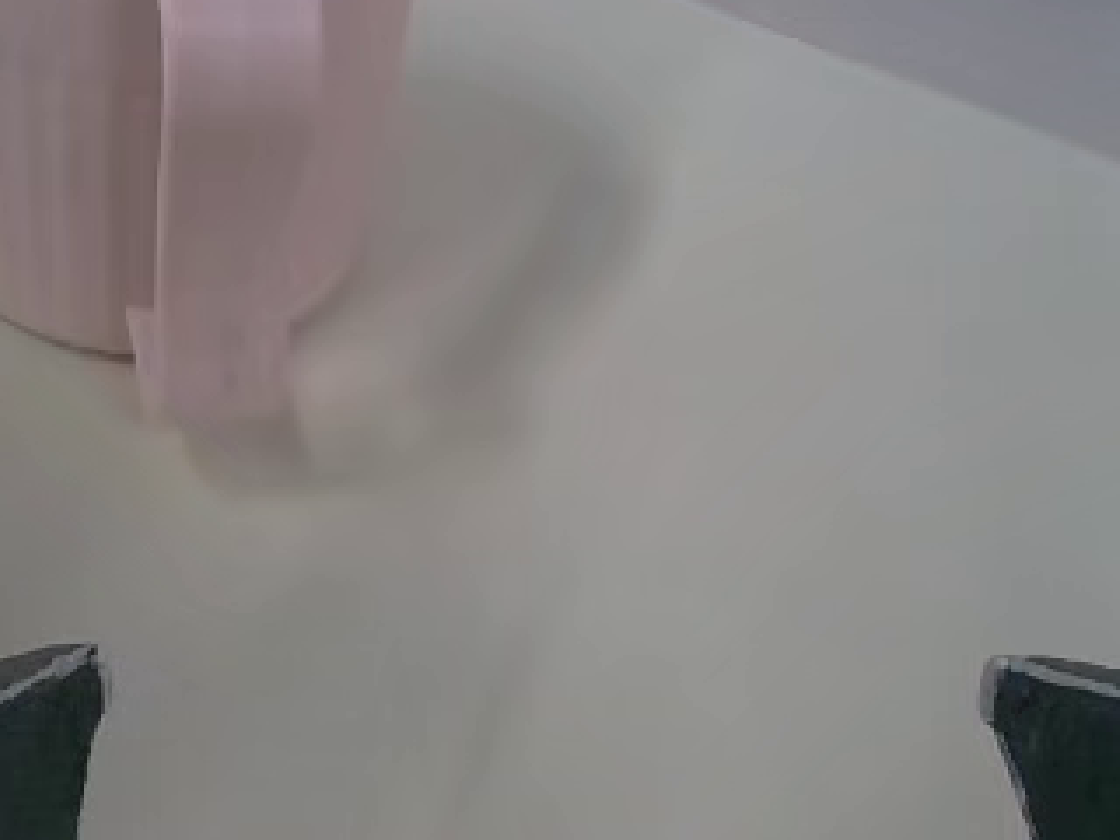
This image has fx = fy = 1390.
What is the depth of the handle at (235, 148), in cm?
15.5
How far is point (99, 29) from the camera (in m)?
0.160
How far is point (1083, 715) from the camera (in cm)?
9.2
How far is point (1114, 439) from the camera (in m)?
0.242
